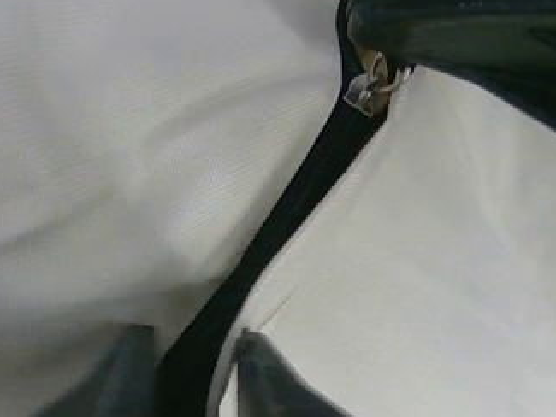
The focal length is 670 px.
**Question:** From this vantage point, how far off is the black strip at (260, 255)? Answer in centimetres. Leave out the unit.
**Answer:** 16.8

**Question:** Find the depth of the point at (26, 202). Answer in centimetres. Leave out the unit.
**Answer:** 14.6

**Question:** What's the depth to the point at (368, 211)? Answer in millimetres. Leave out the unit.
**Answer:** 204

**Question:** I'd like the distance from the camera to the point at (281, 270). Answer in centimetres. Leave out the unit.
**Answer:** 17.2

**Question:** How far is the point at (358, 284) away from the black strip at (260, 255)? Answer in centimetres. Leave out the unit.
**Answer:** 4.4

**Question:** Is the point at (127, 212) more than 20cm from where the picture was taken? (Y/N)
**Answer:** N

